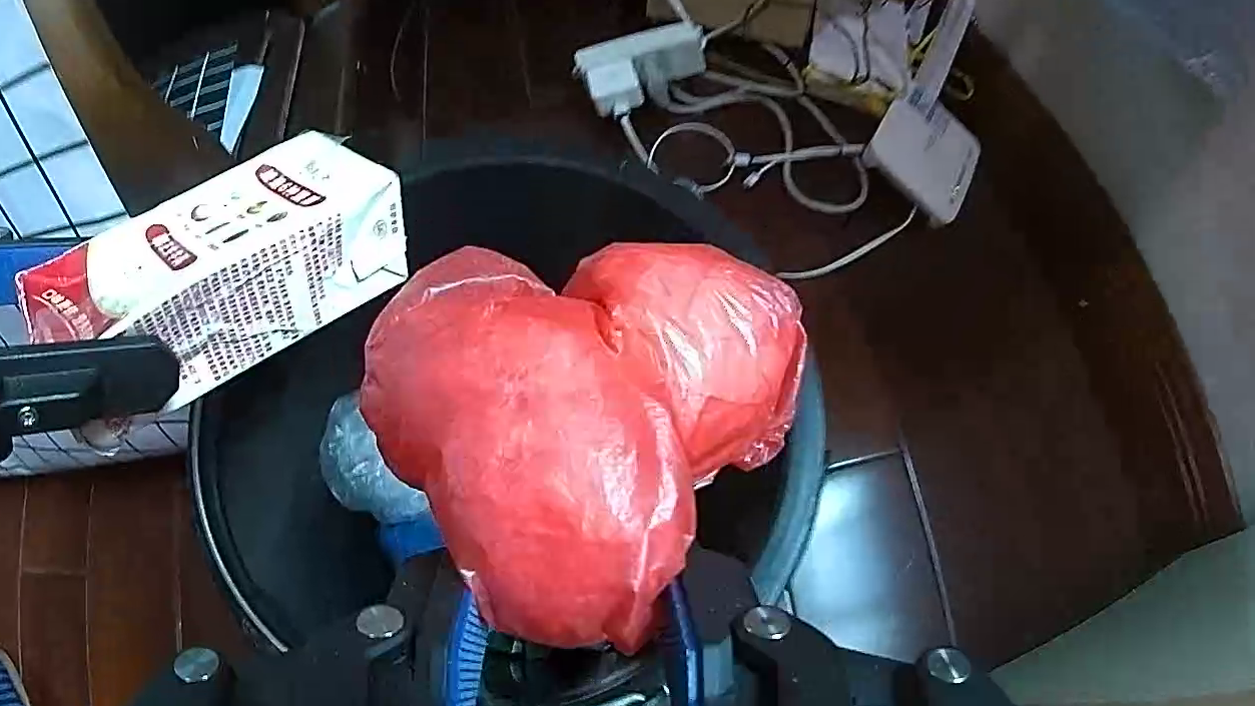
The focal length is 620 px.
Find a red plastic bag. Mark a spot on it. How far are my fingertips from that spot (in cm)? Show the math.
Where the fingertips would meet: at (571, 514), depth ~ 12.9 cm
Red plastic bag: at (707, 330), depth ~ 11.1 cm
Forward = object depth - fingertip depth = 11.1 - 12.9 = -1.8 cm
Right of the fingertips ~ 2.5 cm
Down from the fingertips ~ -3.9 cm
Distance = sqrt(forward**2 + right**2 + down**2) = sqrt((-1.8)**2 + 2.5**2 + (-3.9)**2) = 5.0 cm
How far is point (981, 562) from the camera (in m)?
0.38
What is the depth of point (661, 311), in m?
0.11
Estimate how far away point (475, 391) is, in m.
0.10
